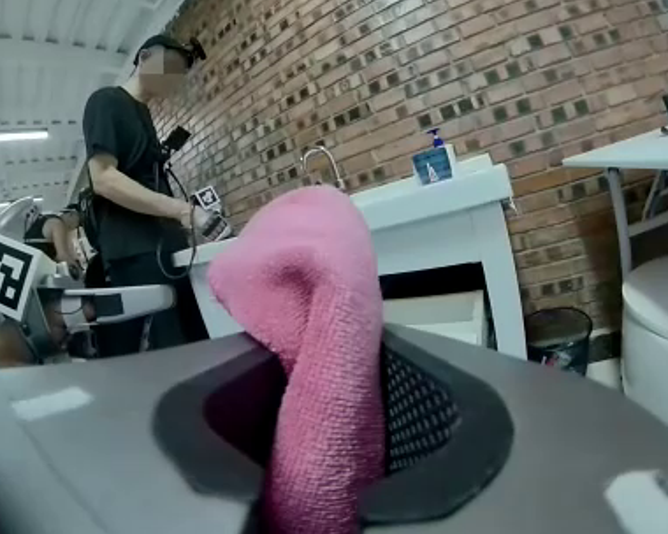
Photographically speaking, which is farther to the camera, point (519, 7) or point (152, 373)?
point (519, 7)

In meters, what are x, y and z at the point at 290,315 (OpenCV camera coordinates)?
(-0.013, 0.015, 0.085)

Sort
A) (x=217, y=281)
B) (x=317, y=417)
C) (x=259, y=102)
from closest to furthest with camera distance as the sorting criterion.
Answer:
(x=317, y=417)
(x=217, y=281)
(x=259, y=102)

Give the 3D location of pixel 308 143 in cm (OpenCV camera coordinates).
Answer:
(-11.0, -50.9, 100.9)

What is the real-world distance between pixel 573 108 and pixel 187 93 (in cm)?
196.7

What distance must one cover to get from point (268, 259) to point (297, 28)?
4.076ft

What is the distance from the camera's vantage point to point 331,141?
0.95 meters

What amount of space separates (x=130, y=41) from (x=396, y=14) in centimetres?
273.1

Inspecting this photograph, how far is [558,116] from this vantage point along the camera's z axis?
1.796ft

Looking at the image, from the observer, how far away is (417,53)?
665mm

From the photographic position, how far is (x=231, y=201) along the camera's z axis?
1.39 meters

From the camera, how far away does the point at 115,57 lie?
5.427 ft

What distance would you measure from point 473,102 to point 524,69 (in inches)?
7.65

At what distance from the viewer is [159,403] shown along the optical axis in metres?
0.05

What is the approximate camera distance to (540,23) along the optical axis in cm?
44.0

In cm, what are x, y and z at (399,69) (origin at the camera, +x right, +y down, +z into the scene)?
(23.1, -66.3, 71.8)

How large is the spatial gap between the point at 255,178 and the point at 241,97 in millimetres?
429

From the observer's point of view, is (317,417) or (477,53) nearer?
(317,417)

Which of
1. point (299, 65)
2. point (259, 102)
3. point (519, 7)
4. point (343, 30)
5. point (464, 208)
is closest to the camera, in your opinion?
point (464, 208)

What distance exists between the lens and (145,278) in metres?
0.85

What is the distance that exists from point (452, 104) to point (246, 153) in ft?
3.23

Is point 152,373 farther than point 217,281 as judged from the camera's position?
No

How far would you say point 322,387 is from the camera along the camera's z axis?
7.8cm
